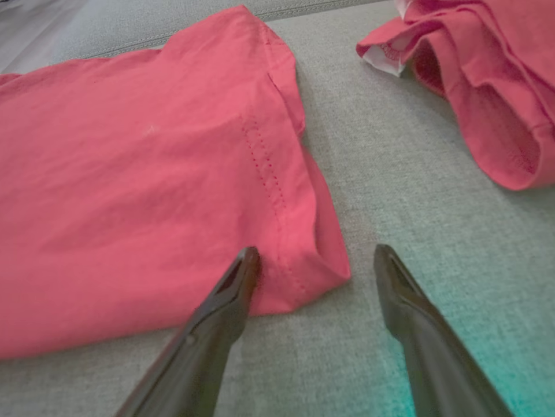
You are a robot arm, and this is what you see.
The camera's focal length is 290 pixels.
Q: Does the camera see the surface at [543, 179] at a greater distance than the surface at [204, 366]?
A: yes
Q: Please report the distance between the lens and the surface at [102, 75]. [cm] Digits only.
A: 22.9
Q: Tell me if the surface at [51, 191] is beyond 7 centimetres from the camera.
A: yes
Q: Hey, which is nearer the camera, the surface at [451, 294] or the surface at [366, 40]?
A: surface at [451, 294]
Q: The surface at [543, 179] is how far from the surface at [204, 366], in cm? Digits only.
A: 12.1
